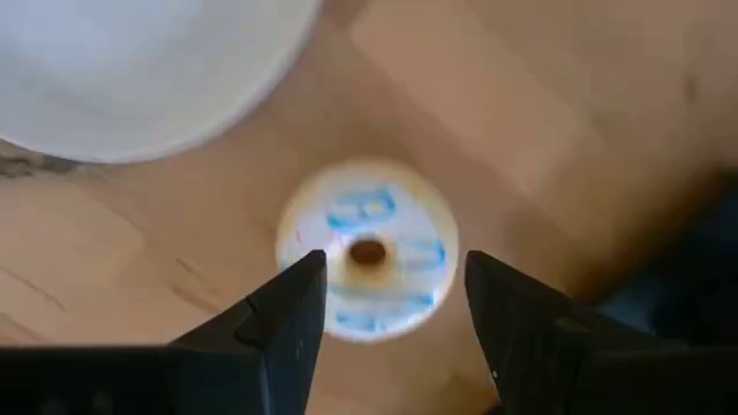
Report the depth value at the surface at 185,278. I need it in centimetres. The camera is 20.1 cm from the surface at 185,278.
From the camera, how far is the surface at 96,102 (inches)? Somewhere near 6.4 in.
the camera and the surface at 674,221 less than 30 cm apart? yes
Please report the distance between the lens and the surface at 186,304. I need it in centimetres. It's roughly 20.6 cm from the lens.
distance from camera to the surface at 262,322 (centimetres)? That's 6.5 cm.
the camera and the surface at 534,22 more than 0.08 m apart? yes
